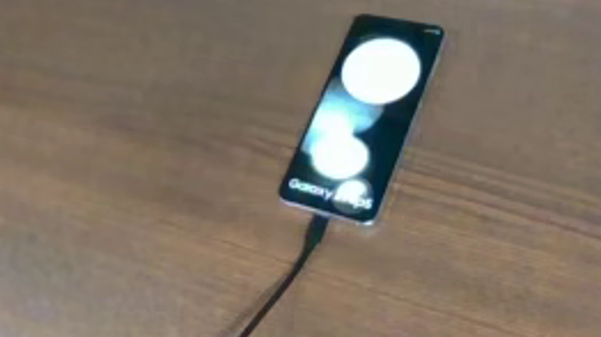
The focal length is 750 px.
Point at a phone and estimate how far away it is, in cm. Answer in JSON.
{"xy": [345, 154], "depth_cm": 52.0}
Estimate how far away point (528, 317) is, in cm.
44.3
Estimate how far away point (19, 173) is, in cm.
58.8
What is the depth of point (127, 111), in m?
0.593
